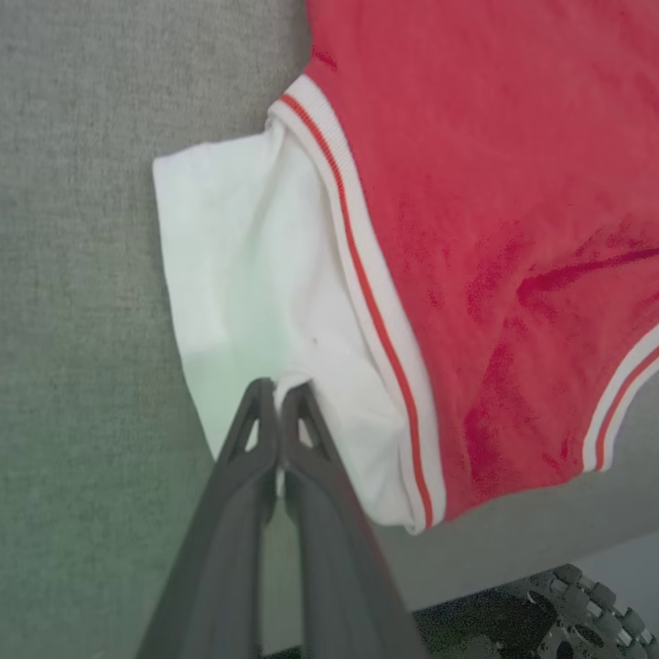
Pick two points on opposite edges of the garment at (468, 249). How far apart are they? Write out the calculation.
Physical span ~ 20.8 cm
Opposite edges: (314, 37), (613, 447)
Span in the image = sqrt((613 - 314)**2 + (447 - 37)**2) = 507 px
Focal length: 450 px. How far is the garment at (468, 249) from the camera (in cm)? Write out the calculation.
Depth = focal length * physical span / span in the image = 450 * 20.8 / 507 = 18.5 cm
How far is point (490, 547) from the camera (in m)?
0.188
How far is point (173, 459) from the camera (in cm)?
13.7
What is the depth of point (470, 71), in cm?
18.7
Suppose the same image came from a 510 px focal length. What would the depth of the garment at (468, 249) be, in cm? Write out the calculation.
Depth = focal length * physical span / span in the image = 510 * 20.8 / 507 = 20.9 cm
